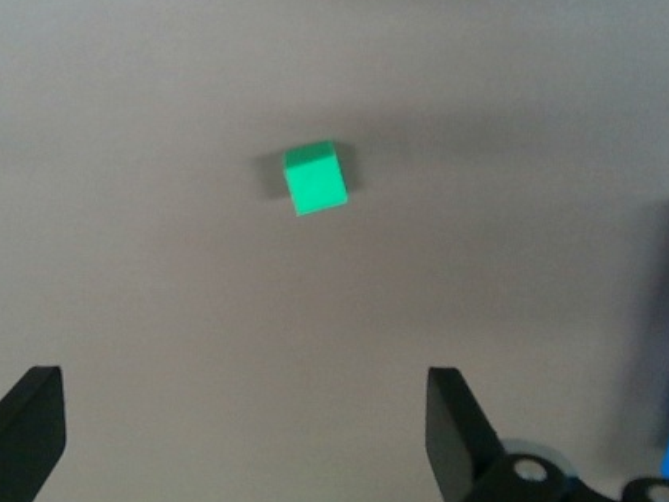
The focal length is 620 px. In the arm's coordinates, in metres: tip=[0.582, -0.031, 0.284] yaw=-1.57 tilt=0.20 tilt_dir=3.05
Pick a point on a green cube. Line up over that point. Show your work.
Green cube: at (314, 176)
Spot straight below the gripper: (277, 150)
Offset right in the picture: about 0.025 m
Offset up in the picture: about -0.012 m
Picture right, in the arm's axes = (cos(yaw), sin(yaw)) = (cos(-1.57), sin(-1.57)) = (0.001, -1.000)
Picture up, in the arm's axes = (-sin(yaw), cos(yaw)) = (1.000, 0.001)
Move = offset right * picture right + offset up * picture up = 0.025 * (0.001, -1.000) + (-0.012) * (1.000, 0.001) = (-0.012, -0.025) m
New position = tip + move = (0.582, -0.031) + (-0.012, -0.025) = (0.570, -0.056) m
Distance to move = sqrt((-0.012)^2 + (-0.025)^2) = 0.028 m
Lined up before moving (within 0.02 m)? 0.028 >= 0.02, so no
